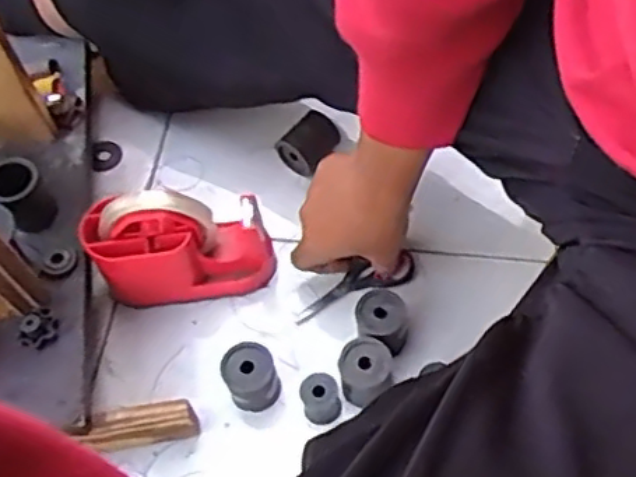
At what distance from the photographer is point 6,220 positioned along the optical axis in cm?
64.2

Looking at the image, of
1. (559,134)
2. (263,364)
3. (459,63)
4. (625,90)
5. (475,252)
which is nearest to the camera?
(625,90)

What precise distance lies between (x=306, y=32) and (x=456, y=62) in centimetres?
24.3

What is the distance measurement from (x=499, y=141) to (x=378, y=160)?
12.2cm

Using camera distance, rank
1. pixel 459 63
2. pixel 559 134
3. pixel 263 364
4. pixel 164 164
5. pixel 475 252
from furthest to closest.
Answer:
pixel 164 164 > pixel 475 252 > pixel 263 364 > pixel 459 63 > pixel 559 134

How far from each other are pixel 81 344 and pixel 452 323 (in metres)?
0.311

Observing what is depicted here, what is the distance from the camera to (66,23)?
34.58 inches

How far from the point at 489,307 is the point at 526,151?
11.30 inches

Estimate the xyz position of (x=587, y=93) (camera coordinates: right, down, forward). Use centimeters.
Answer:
(12.6, -6.8, 37.3)

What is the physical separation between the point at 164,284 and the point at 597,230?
0.422 meters

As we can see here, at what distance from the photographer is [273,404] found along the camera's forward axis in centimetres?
69.8

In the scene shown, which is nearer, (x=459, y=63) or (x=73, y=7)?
(x=459, y=63)

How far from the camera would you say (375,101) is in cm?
54.2

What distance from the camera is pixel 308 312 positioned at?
0.731 m

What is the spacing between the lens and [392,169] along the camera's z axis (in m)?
0.593

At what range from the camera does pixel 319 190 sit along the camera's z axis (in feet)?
2.205

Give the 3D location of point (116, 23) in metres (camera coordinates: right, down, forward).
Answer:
(-0.188, -0.202, 0.805)

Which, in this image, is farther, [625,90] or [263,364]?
[263,364]

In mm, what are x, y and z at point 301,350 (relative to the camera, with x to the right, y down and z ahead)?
(-14, 101, 740)

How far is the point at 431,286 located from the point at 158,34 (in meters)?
0.339

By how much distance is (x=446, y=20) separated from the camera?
45.4 cm

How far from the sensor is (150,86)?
0.800m
